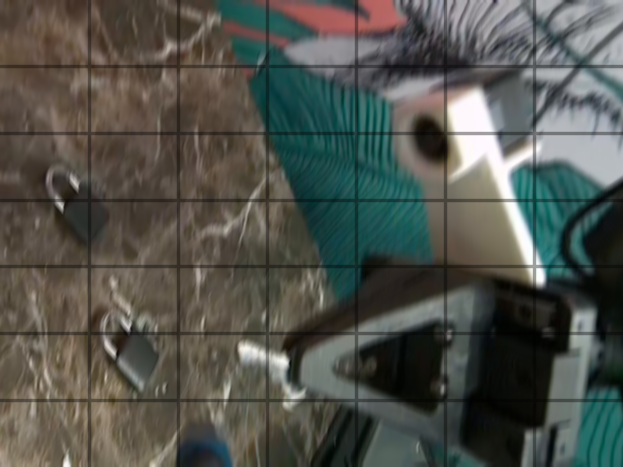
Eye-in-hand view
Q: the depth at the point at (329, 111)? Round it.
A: It's 70 centimeters away.
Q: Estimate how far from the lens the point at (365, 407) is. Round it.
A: 23 centimeters, roughly.
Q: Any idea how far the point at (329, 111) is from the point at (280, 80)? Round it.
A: Around 7 centimeters.
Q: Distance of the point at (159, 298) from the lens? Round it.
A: Approximately 41 centimeters.
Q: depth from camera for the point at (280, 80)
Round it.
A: It's roughly 71 centimeters from the lens.
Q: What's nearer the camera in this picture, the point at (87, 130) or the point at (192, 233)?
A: The point at (87, 130) is the nearer one.
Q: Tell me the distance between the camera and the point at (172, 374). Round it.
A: Somewhere near 40 centimeters.
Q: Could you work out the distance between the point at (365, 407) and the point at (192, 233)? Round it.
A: I'd say 27 centimeters.
